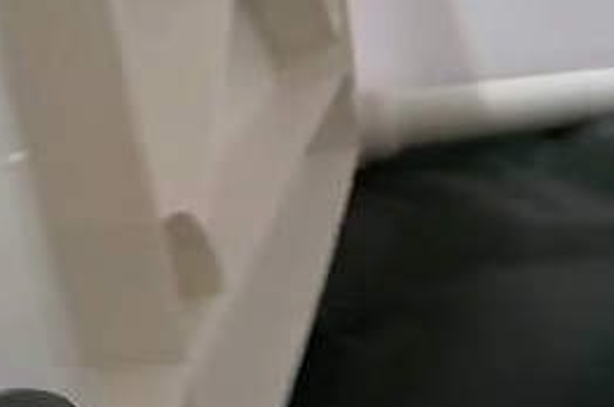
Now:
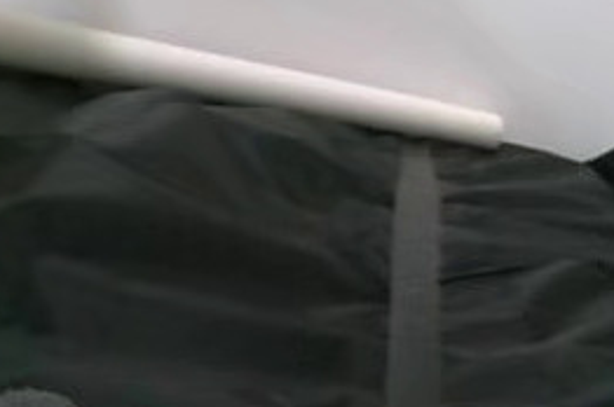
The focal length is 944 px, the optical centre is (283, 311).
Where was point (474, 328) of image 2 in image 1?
out of view
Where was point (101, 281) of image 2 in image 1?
out of view
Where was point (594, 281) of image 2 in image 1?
out of view
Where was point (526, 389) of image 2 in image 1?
out of view
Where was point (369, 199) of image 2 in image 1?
out of view
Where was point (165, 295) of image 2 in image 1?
out of view
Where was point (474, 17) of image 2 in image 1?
out of view
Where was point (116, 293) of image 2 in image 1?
out of view
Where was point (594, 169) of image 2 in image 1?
out of view
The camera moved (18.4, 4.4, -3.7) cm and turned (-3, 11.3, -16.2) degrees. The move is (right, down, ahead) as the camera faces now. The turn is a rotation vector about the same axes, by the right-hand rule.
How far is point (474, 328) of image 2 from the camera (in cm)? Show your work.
In image 1: out of view, so can't triangulate
Estimated depth ≈ 35.6 cm
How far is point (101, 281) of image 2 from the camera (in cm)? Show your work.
In image 1: out of view, so can't triangulate
Estimated depth ≈ 33.8 cm
